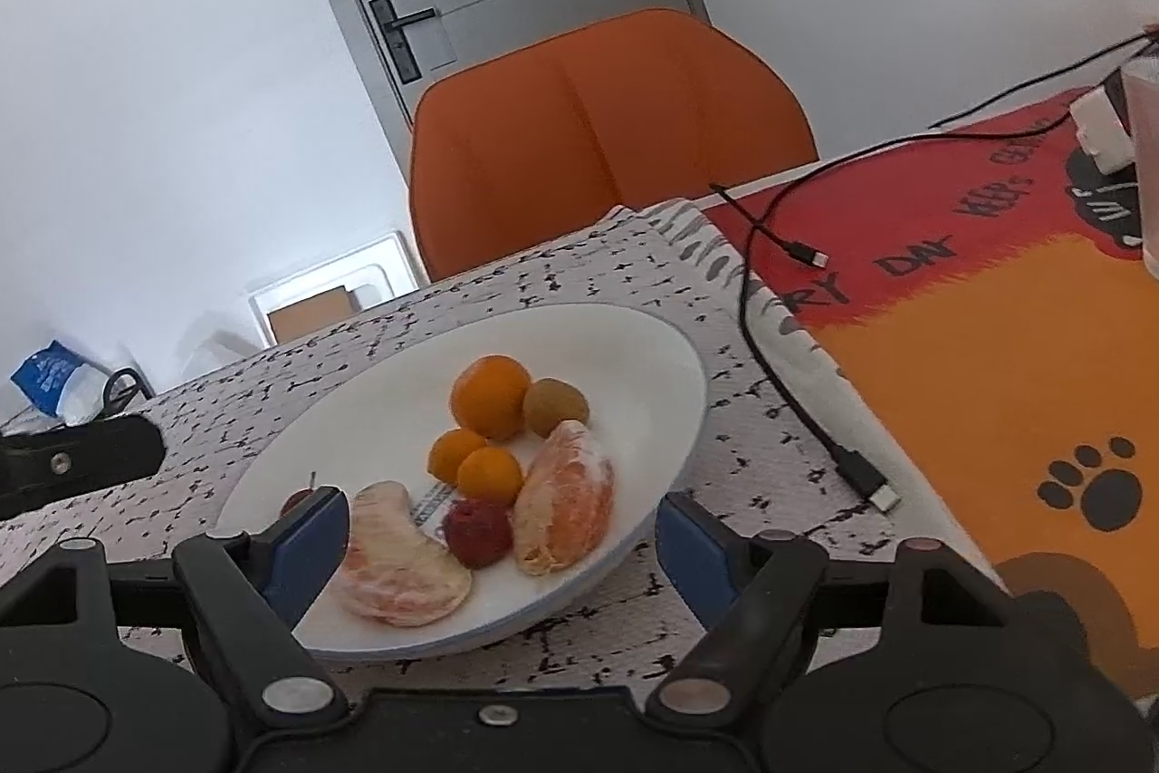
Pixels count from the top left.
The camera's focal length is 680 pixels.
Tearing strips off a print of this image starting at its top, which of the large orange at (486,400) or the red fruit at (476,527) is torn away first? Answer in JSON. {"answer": "the large orange"}
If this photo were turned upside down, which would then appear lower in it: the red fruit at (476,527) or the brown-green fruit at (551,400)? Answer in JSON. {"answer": "the brown-green fruit"}
